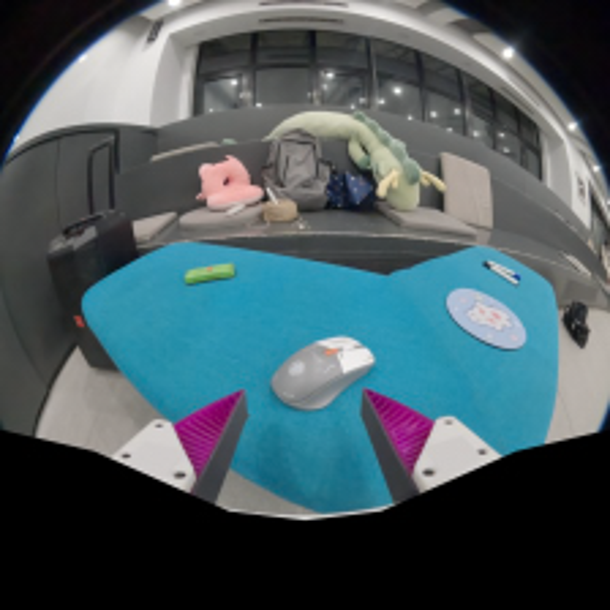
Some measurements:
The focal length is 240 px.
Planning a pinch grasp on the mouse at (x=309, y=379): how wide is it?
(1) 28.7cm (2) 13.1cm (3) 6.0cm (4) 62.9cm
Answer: (3) 6.0cm
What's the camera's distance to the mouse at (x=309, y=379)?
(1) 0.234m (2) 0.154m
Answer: (1) 0.234m
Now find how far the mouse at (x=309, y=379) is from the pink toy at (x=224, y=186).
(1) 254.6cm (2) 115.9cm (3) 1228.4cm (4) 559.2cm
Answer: (2) 115.9cm
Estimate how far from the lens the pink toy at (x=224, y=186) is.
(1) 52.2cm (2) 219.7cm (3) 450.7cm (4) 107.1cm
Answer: (4) 107.1cm
